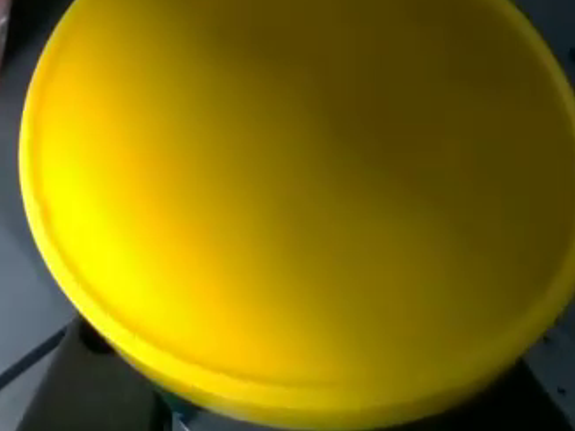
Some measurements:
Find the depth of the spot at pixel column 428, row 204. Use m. About 0.068 metres.
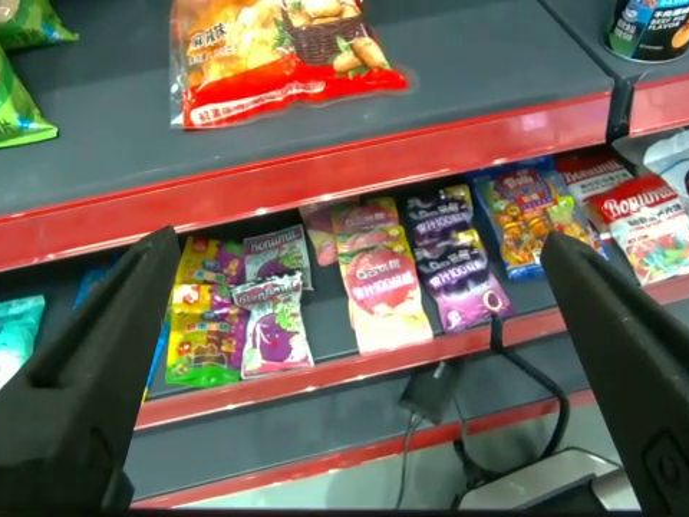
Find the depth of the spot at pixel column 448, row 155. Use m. About 0.369 metres.
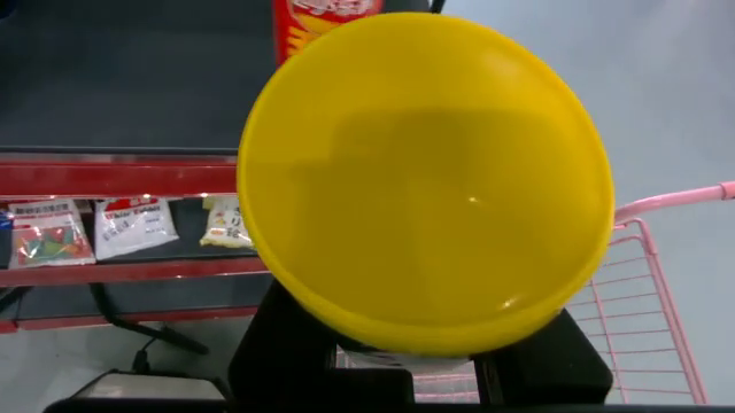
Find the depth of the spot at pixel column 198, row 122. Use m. About 0.351 metres.
